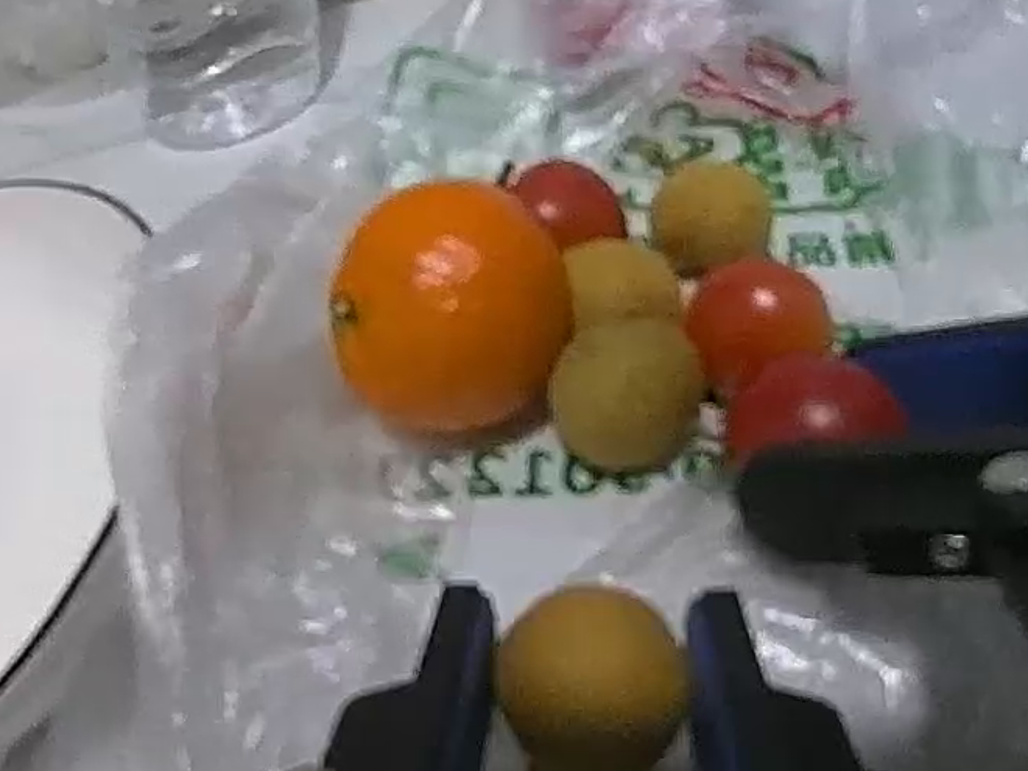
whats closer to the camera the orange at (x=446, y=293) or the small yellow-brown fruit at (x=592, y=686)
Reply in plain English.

Of the orange at (x=446, y=293) and the small yellow-brown fruit at (x=592, y=686), the lower depth value goes to the small yellow-brown fruit.

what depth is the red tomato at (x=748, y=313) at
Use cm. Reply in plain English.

The camera sees the red tomato at (x=748, y=313) at a depth of 16.1 centimetres.

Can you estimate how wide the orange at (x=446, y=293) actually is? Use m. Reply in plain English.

The orange at (x=446, y=293) is roughly 0.040 metres across.

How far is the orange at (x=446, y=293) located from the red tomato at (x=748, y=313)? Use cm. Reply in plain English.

The distance from the orange at (x=446, y=293) to the red tomato at (x=748, y=313) is 5.1 centimetres.

